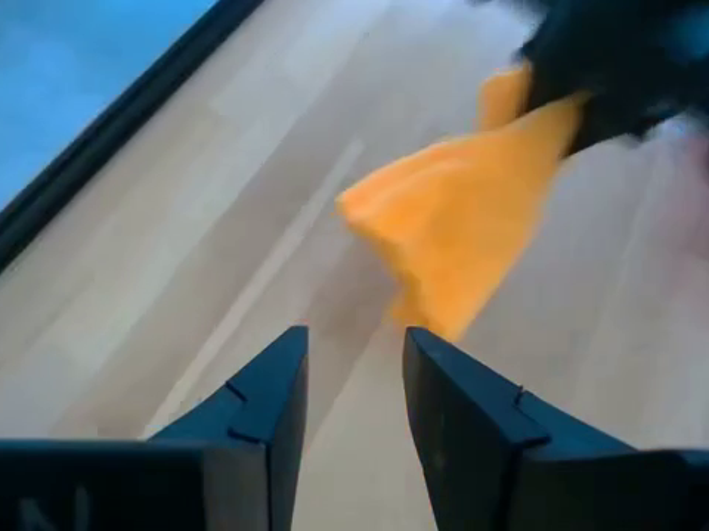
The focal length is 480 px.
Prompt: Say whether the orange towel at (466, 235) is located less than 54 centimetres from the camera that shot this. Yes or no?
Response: Yes

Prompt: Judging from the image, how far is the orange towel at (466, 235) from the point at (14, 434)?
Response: 29.5 centimetres

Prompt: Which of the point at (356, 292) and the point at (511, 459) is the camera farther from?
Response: The point at (356, 292)

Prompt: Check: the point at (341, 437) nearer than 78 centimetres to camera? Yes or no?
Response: Yes

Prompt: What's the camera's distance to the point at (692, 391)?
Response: 37.0 centimetres

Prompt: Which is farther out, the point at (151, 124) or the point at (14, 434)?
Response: The point at (151, 124)

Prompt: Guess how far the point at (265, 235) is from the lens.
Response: 35.7 centimetres

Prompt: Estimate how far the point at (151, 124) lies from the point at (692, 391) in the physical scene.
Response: 46.2 centimetres

